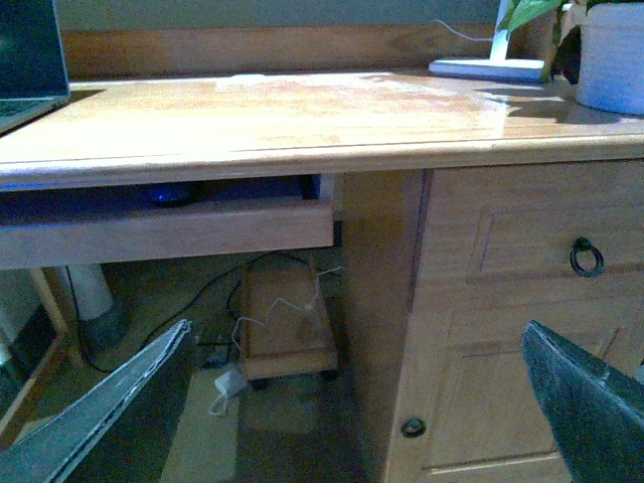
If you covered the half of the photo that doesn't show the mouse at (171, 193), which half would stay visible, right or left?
Left
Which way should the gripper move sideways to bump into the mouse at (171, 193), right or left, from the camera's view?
Left
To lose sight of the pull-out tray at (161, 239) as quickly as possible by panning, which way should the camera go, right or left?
Right
